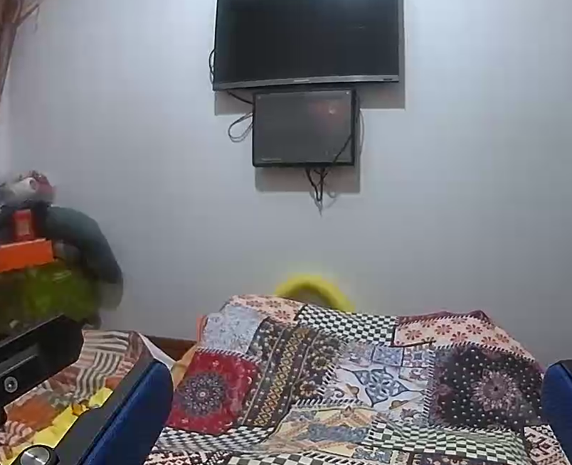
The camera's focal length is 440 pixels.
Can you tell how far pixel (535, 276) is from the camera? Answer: 1.53 metres.
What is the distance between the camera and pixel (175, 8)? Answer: 1.75 metres.
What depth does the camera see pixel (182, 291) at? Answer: 1.91 metres.
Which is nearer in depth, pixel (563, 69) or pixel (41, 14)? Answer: Pixel (563, 69).
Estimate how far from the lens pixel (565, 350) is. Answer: 1.54 metres.
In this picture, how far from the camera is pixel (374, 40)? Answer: 1.50 metres.
